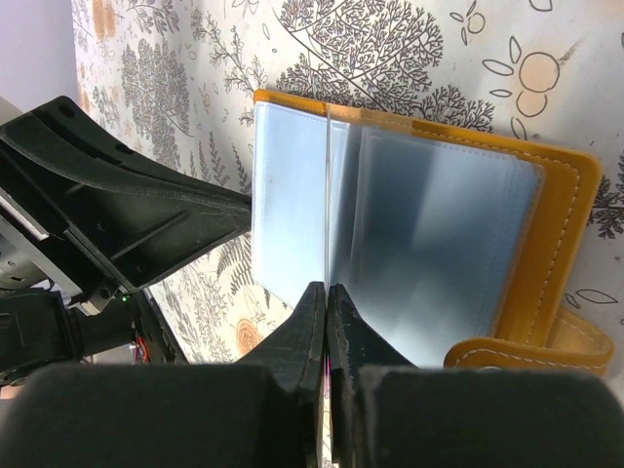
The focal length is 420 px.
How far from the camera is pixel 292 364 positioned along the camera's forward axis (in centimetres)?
7.6

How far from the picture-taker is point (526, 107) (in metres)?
0.112

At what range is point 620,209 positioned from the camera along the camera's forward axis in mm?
98

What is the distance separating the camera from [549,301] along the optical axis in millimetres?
109

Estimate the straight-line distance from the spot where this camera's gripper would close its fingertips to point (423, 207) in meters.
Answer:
0.044

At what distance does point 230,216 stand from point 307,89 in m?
0.077

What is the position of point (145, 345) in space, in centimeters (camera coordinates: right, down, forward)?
(-18.1, 12.2, 46.5)

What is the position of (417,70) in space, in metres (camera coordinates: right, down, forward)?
(0.035, -0.054, 0.137)

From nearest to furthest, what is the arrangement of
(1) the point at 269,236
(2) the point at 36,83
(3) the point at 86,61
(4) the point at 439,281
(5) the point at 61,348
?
1. (4) the point at 439,281
2. (1) the point at 269,236
3. (5) the point at 61,348
4. (3) the point at 86,61
5. (2) the point at 36,83

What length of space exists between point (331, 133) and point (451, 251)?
66 millimetres

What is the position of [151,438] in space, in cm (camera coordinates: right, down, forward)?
(-1.2, 1.5, 3.1)

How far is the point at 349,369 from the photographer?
7.3cm

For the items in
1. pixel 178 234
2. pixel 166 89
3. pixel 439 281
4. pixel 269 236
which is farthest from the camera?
pixel 166 89

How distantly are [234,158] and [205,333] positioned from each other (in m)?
0.161

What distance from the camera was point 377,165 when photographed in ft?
0.485

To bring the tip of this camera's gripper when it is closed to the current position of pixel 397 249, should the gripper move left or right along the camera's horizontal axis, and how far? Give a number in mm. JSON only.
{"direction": "right", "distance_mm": 24}

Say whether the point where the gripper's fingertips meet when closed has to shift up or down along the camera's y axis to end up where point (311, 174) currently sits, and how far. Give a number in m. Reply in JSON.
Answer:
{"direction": "up", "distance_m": 0.045}

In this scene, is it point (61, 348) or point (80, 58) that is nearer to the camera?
point (61, 348)

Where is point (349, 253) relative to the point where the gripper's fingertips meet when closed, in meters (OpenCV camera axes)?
(0.009, -0.012, 0.019)

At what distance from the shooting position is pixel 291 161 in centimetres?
18.3

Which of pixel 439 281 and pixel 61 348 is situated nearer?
pixel 439 281

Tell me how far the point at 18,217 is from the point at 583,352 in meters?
0.233

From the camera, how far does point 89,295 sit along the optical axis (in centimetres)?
22.1

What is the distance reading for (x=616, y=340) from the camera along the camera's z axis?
0.338 feet

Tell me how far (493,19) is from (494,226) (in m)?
0.057

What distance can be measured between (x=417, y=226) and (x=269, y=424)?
4.26 inches

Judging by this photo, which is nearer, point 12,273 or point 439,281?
point 439,281
